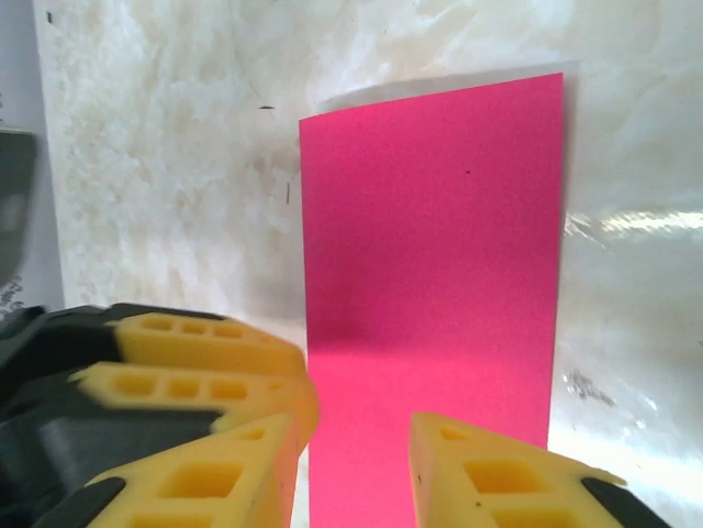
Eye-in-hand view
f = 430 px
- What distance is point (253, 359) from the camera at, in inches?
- approx. 5.6 inches
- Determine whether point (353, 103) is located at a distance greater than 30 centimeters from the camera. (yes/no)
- no
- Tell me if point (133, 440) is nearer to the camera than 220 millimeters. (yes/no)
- yes
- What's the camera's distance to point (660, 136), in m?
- approx. 0.101 meters
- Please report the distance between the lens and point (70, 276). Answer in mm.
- approx. 496 millimeters
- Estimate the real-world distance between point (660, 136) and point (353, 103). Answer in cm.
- approx. 10.4 centimeters
